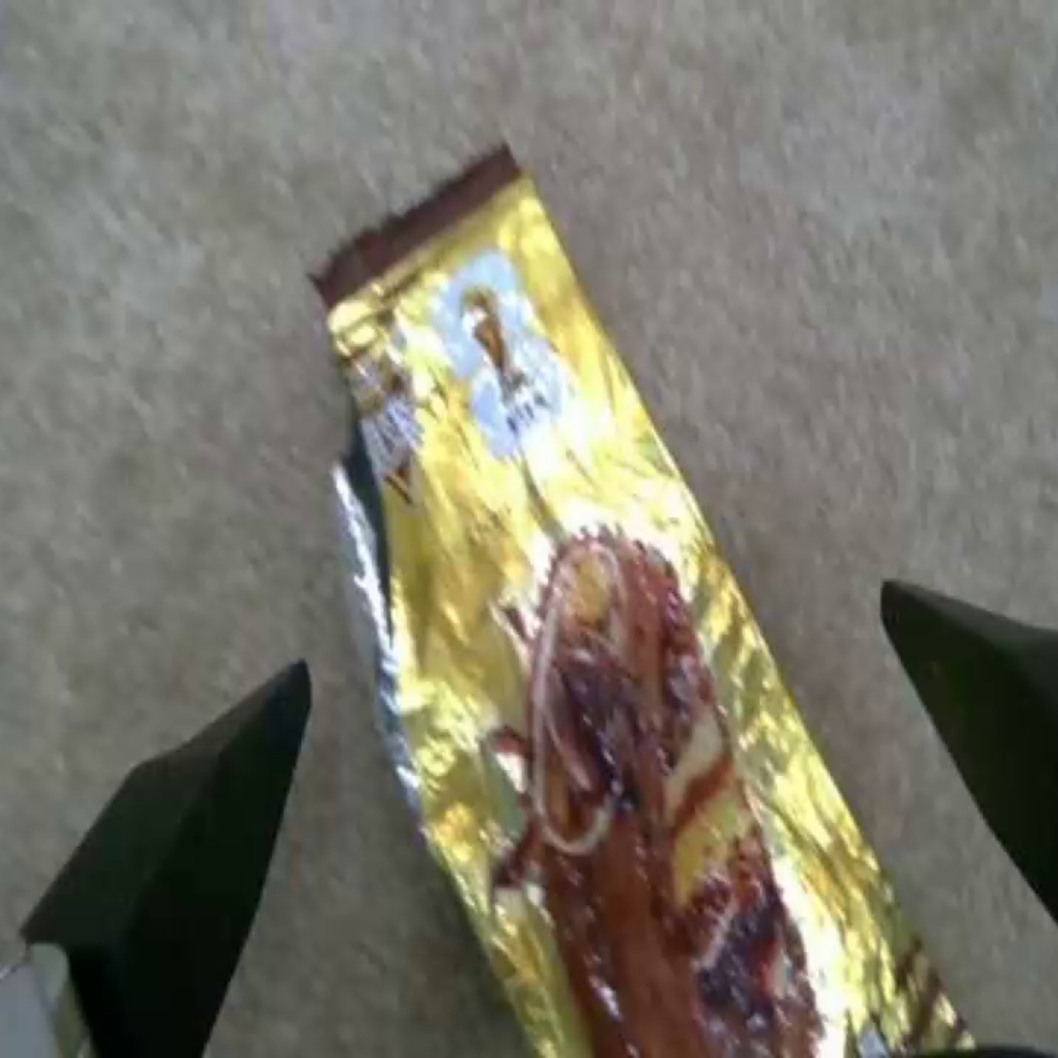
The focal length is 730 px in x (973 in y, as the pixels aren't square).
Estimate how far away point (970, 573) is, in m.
0.152
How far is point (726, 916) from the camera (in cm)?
11.4
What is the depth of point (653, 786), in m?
0.116
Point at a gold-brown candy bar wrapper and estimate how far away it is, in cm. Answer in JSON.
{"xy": [638, 825], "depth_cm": 11.4}
